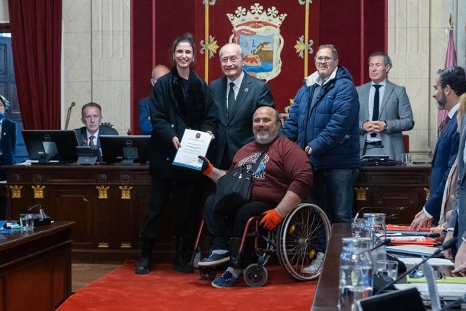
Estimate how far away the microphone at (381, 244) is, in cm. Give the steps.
Edges: (370, 249), (390, 242)
True span parallel to the image plane ≈ 6.3 cm
Span in the image = √((390 - 370)² + (249 - 242)²) = 21 px
Focal length ≈ 680 px
Distance from the camera = focal length · true span / span in the image = 680 · 6.3 / 21 = 204.0 cm
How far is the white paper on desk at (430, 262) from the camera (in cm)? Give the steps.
Edges: (401, 261), (452, 262)
True span parallel to the image plane ≈ 16.8 cm
Span in the image = √((452 - 401)² + (262 - 261)²) = 51 px
Distance from the camera = focal length · true span / span in the image = 680 · 16.8 / 51 = 224.0 cm
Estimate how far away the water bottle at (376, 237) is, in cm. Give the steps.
Edges: (372, 212), (375, 272)
True span parallel to the image plane ≈ 23.2 cm
Span in the image = √((375 - 372)² + (272 - 212)²) = 60 px
Distance from the camera = focal length · true span / span in the image = 680 · 23.2 / 60 = 262.9 cm
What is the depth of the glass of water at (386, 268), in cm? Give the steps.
Edges: (376, 269), (397, 269)
True span parallel to the image plane ≈ 6.1 cm
Span in the image = 397 - 376 = 21 px
Distance from the camera = focal length · true span / span in the image = 680 · 6.1 / 21 = 197.5 cm
